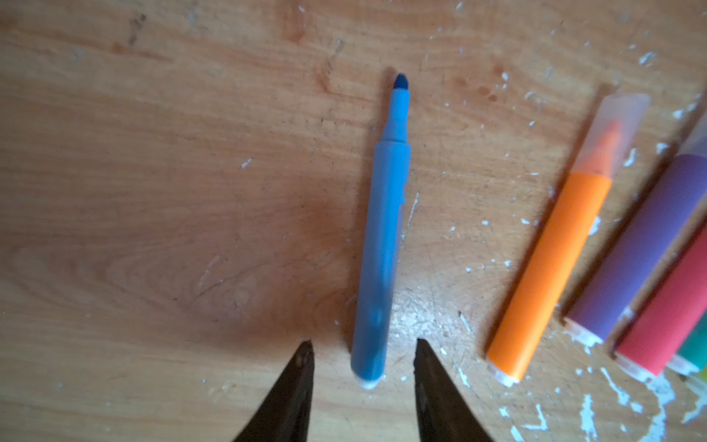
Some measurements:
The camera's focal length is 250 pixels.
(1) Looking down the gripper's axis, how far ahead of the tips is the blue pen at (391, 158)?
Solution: 3.4 cm.
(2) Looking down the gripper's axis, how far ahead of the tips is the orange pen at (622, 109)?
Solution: 5.4 cm.
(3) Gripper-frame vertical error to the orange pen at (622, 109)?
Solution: Up 7.7 cm.
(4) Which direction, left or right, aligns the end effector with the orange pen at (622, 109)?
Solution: Right.
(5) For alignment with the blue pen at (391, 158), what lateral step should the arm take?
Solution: Right 1.4 cm.
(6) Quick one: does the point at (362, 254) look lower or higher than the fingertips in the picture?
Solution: Higher.
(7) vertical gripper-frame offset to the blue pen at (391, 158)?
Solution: Up 6.2 cm.
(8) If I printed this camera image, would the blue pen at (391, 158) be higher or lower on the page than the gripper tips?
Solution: Higher.
